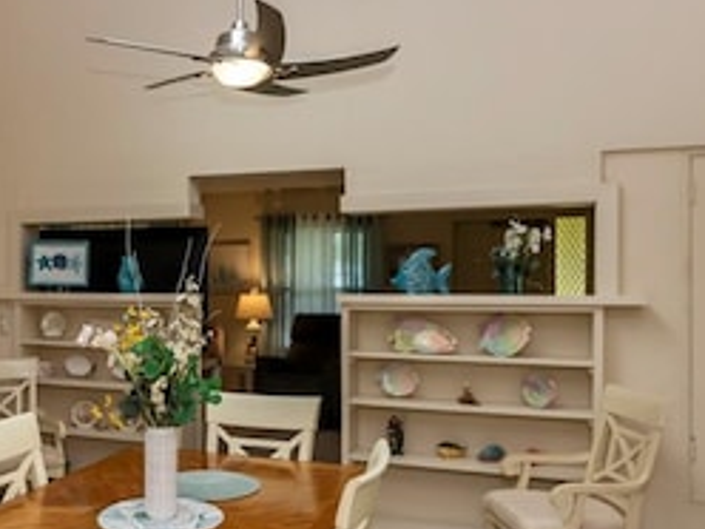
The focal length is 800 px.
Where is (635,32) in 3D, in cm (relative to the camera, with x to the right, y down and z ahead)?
(130, -111, 419)

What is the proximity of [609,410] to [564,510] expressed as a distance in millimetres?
519

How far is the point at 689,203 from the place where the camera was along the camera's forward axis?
417cm

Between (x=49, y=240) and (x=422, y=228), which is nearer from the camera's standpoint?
(x=49, y=240)

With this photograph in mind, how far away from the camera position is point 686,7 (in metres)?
4.13

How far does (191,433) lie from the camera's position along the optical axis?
16.6ft

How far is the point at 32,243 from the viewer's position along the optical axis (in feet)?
16.9

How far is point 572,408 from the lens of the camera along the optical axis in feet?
14.2

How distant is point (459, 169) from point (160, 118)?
1824 millimetres

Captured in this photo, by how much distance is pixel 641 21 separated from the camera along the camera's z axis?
418 cm

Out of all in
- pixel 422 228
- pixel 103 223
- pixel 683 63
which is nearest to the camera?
pixel 683 63

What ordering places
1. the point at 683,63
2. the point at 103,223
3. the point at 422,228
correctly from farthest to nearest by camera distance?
1. the point at 422,228
2. the point at 103,223
3. the point at 683,63

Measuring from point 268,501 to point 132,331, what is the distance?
2.41 feet

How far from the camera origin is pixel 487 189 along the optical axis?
4.32 meters

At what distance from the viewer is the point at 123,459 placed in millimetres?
3074

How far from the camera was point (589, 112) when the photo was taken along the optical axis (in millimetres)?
4245

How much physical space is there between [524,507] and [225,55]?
2346 mm

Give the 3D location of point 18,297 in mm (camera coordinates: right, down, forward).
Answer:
(-2186, 214, 4932)

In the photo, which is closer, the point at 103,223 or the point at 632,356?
the point at 632,356

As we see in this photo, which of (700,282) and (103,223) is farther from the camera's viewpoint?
(103,223)

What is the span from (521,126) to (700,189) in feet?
2.80

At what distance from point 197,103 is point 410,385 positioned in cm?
206

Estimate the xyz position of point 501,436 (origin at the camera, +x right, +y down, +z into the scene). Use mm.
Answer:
(729, 898, 4412)
